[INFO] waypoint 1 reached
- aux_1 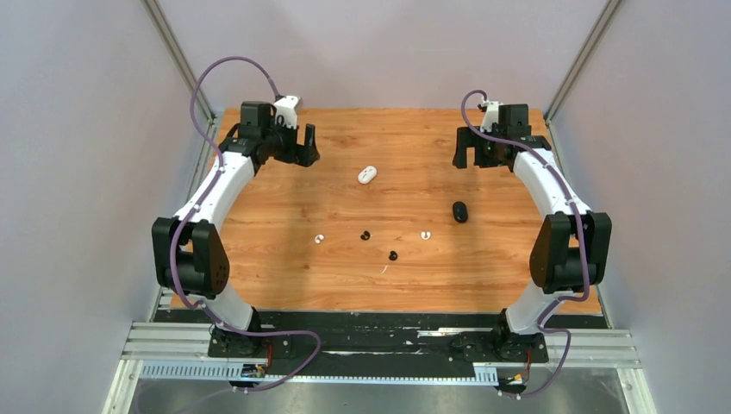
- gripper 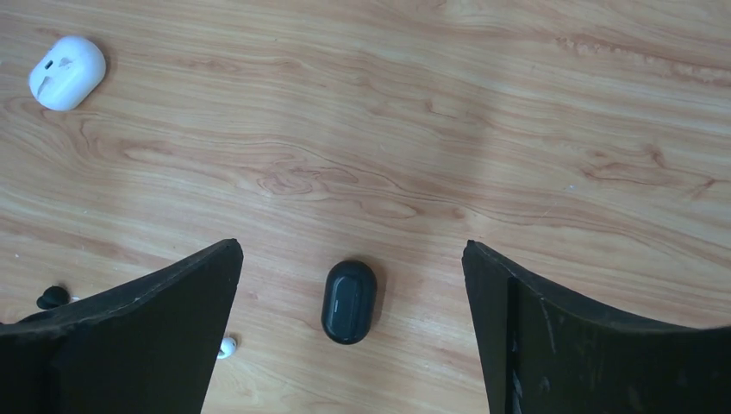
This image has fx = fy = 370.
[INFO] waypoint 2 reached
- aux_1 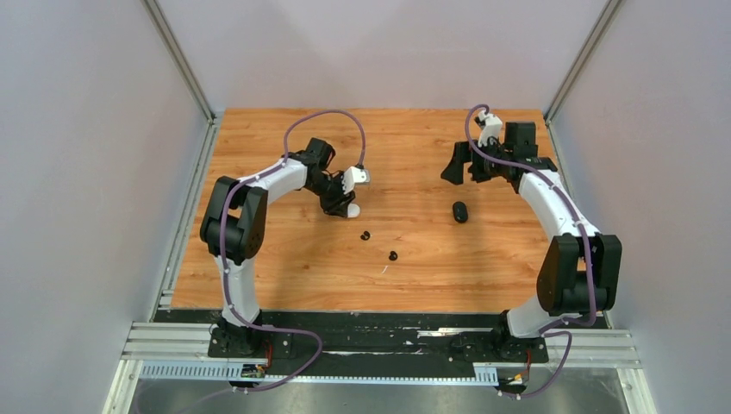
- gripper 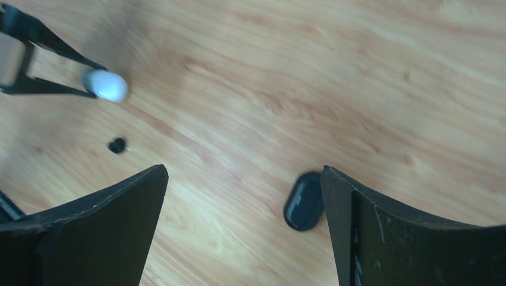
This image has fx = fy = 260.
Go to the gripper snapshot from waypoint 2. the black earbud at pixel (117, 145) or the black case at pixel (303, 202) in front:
black case
